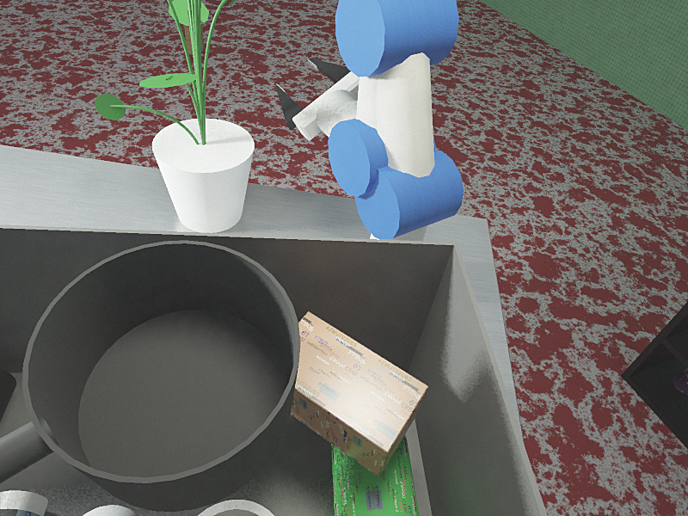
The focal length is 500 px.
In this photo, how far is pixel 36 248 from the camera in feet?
1.421

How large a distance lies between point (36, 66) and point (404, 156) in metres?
2.397

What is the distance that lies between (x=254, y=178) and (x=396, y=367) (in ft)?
5.102

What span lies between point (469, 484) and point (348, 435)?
0.105 m

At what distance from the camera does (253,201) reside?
82.1 centimetres

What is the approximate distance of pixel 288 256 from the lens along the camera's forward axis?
46.1 cm

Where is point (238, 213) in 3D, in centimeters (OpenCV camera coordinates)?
(-16.0, -6.7, 76.7)

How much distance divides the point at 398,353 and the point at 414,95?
11.35 inches

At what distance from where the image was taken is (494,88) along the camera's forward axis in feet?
8.829

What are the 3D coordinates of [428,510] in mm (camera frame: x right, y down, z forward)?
(85, 252, 505)

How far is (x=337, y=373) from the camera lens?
0.426m

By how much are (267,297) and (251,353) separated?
66mm

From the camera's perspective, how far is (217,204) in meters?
0.712

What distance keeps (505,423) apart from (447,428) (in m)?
0.124

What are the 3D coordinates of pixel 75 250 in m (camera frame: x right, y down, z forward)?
(-0.233, -0.006, 0.438)

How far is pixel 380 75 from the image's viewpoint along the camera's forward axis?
1.758 ft

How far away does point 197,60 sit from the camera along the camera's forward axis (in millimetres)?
611

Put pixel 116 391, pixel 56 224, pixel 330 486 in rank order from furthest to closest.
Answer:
pixel 56 224 > pixel 330 486 > pixel 116 391

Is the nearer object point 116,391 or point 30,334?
point 116,391

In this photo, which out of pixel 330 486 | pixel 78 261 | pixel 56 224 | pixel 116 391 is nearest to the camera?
pixel 116 391

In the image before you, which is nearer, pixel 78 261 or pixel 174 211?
pixel 78 261

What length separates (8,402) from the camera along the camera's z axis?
51.2 cm

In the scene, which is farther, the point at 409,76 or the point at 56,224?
the point at 56,224
